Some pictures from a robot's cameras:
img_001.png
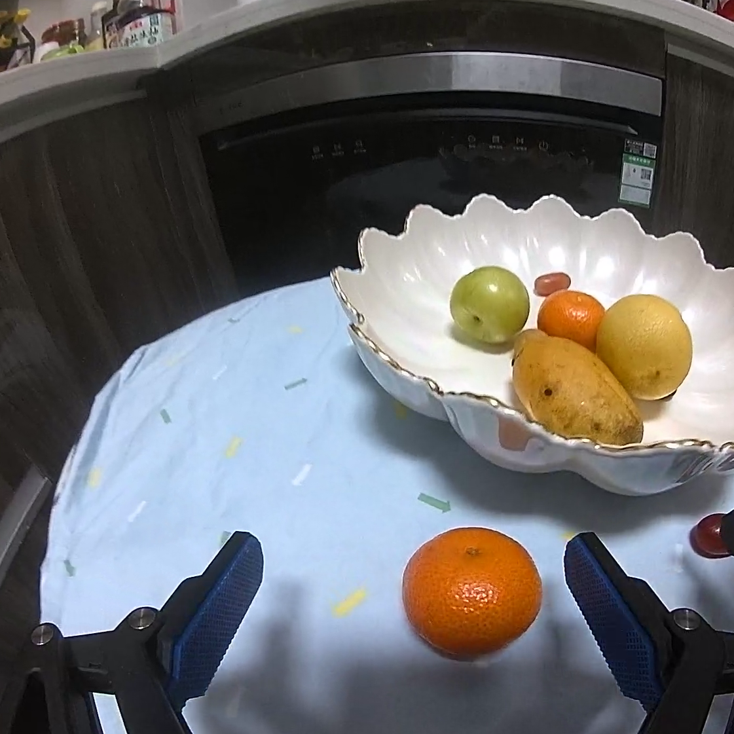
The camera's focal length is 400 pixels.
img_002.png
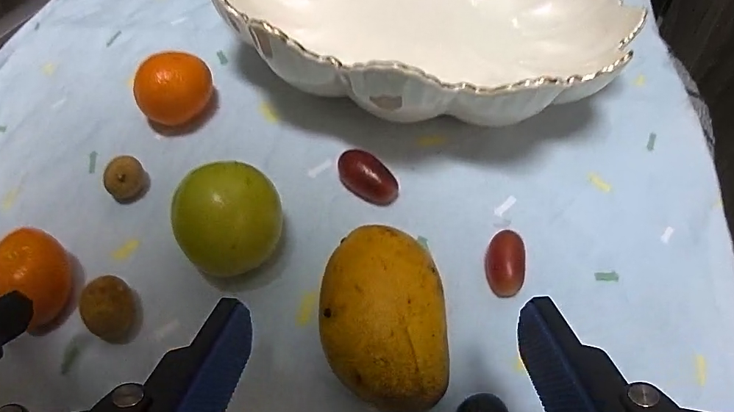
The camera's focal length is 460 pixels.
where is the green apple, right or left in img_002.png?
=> left
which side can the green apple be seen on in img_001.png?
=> right
